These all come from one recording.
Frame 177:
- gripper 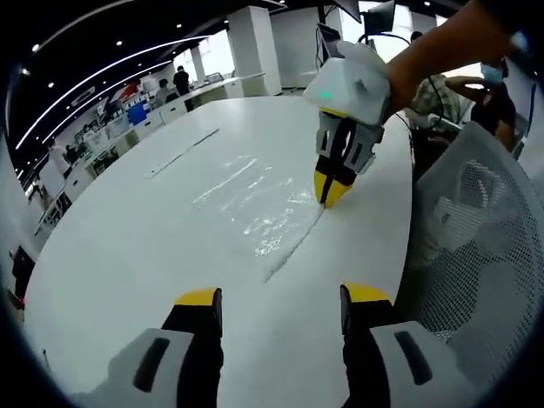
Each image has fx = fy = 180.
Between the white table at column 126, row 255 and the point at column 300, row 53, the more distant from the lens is the point at column 300, row 53.
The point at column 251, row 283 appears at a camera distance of 19.5 cm.
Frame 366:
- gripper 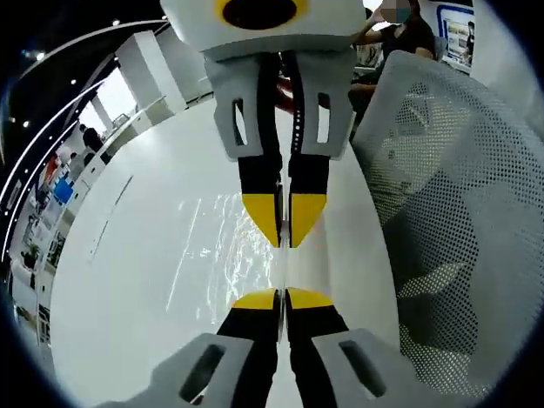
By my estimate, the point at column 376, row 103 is 20.3 cm from the camera.
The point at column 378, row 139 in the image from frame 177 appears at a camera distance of 16.7 cm.
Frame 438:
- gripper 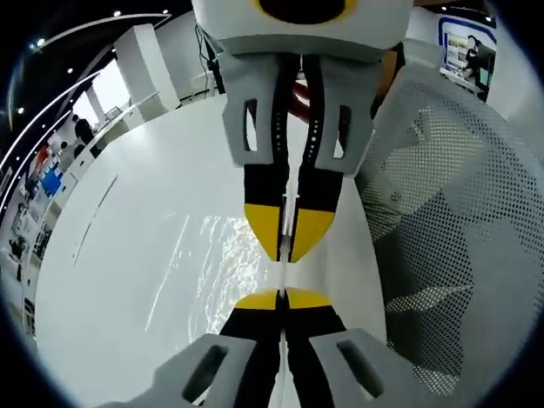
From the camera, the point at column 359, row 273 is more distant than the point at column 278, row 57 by 8.4 cm.
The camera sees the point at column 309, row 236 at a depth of 11.1 cm.
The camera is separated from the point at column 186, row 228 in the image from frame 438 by 22.5 cm.
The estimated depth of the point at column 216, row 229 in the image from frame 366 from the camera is 22.7 cm.
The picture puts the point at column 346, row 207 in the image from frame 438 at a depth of 20.3 cm.
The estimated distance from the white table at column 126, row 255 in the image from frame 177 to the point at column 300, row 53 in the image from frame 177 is 491.0 cm.
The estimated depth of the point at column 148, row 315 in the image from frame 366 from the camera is 16.7 cm.
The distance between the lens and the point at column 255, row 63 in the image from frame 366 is 7.7 cm.
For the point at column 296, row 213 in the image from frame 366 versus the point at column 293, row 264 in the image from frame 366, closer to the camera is the point at column 296, row 213 in the image from frame 366.
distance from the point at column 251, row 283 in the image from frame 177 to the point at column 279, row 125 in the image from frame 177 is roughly 46.1 cm
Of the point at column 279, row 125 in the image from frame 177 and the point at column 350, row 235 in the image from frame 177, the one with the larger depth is the point at column 279, row 125 in the image from frame 177.
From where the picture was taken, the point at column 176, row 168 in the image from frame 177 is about 43.3 cm away.
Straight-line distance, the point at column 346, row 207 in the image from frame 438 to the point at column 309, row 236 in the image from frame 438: 11.3 cm.
